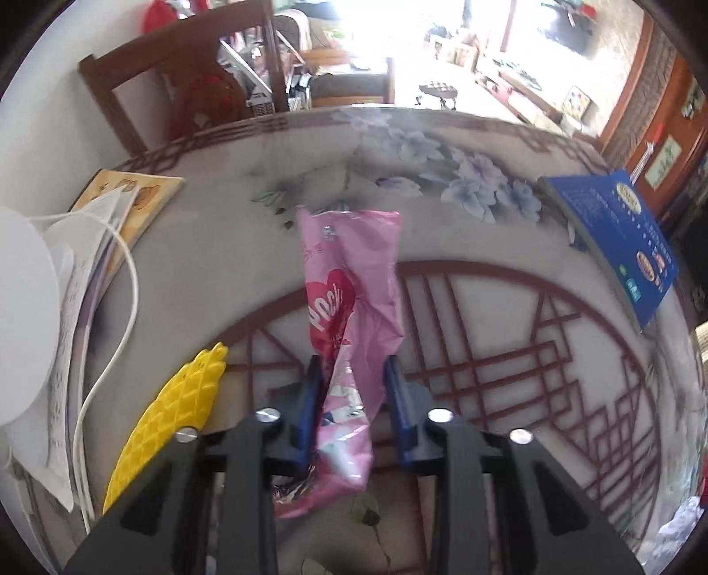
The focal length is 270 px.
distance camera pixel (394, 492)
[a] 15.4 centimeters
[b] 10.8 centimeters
b
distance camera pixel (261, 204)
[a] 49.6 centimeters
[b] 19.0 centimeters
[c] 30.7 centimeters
b
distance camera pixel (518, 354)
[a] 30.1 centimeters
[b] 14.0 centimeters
b
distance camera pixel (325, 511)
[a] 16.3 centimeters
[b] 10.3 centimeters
b
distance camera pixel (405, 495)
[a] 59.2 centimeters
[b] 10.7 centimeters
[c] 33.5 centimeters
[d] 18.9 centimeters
b
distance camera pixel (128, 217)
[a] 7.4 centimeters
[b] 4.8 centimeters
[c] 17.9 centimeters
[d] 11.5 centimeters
c
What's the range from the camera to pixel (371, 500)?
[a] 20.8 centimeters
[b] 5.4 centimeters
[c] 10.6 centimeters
c
